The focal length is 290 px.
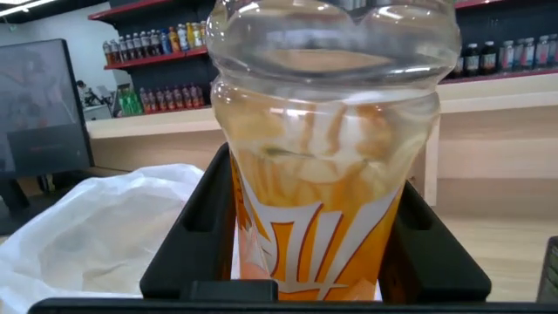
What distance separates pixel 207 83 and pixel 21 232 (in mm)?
1976

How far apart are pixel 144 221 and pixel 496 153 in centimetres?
62.6

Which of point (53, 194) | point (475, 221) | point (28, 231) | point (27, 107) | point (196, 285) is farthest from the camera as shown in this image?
point (53, 194)

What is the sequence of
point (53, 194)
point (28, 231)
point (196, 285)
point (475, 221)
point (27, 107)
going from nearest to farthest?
point (196, 285) < point (28, 231) < point (475, 221) < point (27, 107) < point (53, 194)

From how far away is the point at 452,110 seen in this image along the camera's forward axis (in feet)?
1.334

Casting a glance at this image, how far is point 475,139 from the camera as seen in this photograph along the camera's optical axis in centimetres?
50.2

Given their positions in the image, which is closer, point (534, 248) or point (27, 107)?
point (534, 248)

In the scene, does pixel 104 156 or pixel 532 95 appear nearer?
pixel 532 95

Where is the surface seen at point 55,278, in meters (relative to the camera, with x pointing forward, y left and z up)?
(0.370, 0.288, -0.158)

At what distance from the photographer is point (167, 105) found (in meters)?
2.110

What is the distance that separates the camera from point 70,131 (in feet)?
2.024

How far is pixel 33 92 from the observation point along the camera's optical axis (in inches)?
23.97

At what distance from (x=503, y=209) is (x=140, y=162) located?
2.566ft

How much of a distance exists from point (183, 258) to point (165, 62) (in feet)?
7.808

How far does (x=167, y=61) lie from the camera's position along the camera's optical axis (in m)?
2.146

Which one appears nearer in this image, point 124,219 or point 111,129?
point 124,219

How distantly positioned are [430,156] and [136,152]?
0.679m

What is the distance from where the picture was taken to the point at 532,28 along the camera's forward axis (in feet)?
5.215

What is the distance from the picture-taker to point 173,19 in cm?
194.6

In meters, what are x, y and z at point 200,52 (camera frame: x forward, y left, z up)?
(1.947, 0.520, 0.710)

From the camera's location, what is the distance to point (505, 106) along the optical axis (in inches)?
15.29

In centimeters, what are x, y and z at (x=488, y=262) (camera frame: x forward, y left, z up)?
(34.8, -25.8, -13.0)

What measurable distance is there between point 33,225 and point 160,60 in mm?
1925
